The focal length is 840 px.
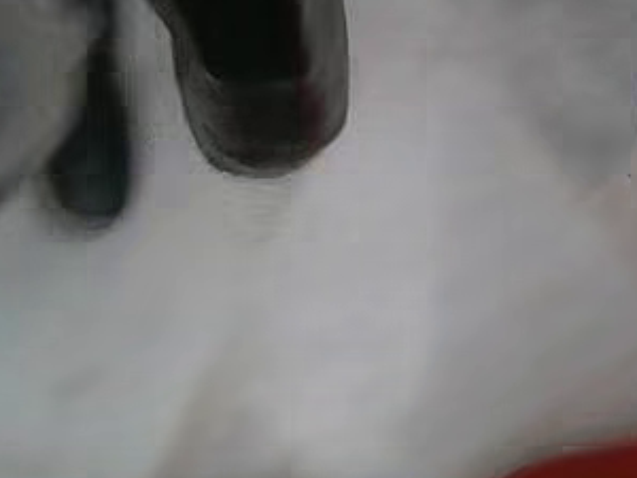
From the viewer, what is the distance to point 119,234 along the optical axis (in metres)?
0.620

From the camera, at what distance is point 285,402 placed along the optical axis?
2.122 feet

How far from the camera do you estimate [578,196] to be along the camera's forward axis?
0.677 meters

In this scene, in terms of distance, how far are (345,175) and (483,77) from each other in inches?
5.36

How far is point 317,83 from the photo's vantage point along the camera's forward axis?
0.080 metres

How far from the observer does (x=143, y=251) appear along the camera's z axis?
24.54 inches

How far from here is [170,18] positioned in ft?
0.219

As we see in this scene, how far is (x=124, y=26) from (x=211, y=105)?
56.5 centimetres

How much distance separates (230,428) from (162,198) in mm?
175

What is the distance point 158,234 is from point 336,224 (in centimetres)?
12.9

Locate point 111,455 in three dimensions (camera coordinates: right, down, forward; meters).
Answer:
(-0.143, 0.151, 0.634)

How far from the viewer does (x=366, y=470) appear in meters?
0.662

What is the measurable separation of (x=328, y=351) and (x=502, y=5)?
30.5 cm

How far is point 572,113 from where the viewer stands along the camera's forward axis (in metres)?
0.668

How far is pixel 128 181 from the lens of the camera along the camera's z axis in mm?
605

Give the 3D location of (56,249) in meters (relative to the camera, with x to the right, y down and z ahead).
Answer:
(-0.180, 0.006, 0.616)

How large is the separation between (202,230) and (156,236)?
0.033 metres

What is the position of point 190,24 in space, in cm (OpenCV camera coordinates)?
(-1.0, -1.7, 6.7)
